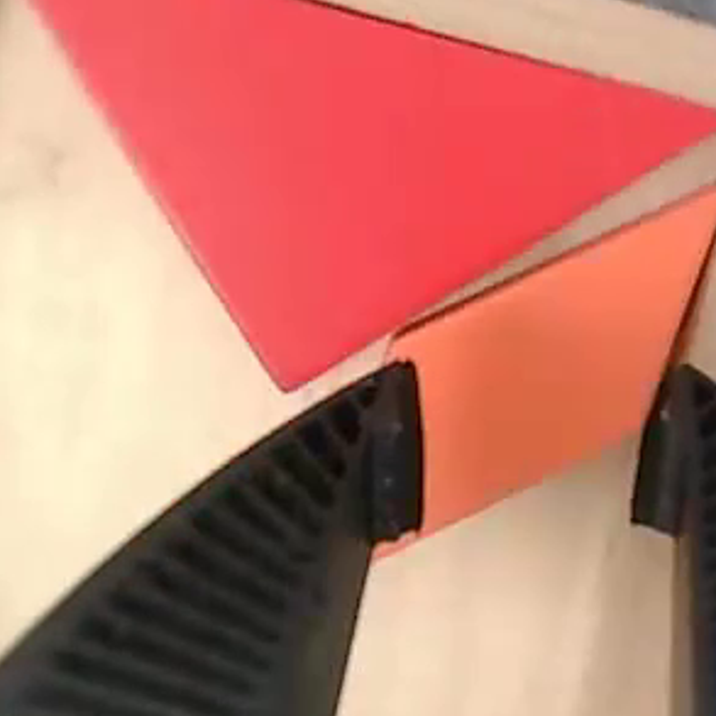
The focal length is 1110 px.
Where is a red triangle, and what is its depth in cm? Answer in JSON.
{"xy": [345, 164], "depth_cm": 14.6}
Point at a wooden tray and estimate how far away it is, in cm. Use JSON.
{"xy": [8, 377], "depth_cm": 14.8}
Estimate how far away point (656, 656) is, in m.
0.151
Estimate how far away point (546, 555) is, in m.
0.155
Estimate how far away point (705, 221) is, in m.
0.148
